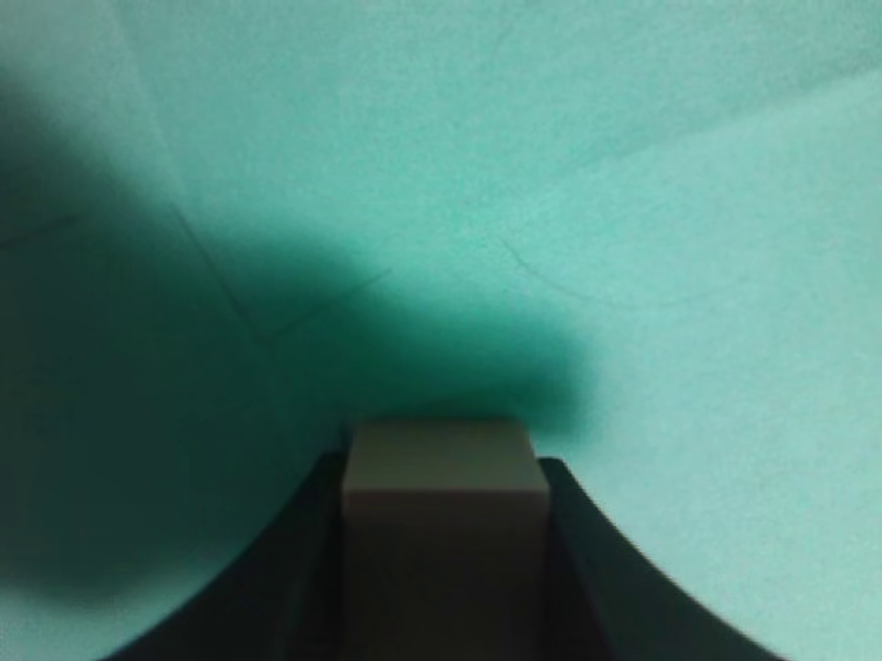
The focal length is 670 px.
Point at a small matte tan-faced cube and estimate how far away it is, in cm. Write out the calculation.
Location: (445, 496)
Edge pixels: (346, 540), (545, 540)
Apparent size = 545 - 346 = 199 px
Physical size ≈ 2.9 cm
Distance = focal length × physical size / apparent size = 670 × 2.9 / 199 = 9.8 cm
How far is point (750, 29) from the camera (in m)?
0.118
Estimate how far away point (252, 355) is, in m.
0.121
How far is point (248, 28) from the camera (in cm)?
11.2
